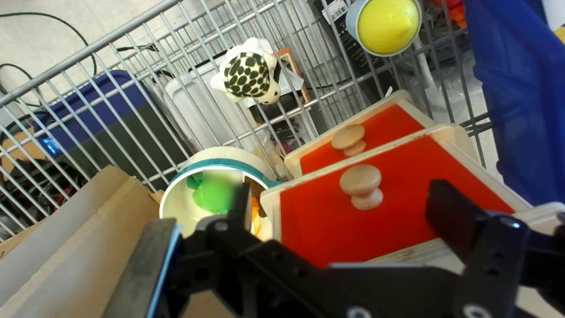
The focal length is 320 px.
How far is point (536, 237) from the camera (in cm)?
11.6
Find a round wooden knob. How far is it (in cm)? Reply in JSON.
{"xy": [361, 179], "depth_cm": 18.8}
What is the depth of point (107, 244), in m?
0.326
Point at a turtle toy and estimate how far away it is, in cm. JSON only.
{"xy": [249, 73], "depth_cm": 29.9}
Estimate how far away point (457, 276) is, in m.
0.091
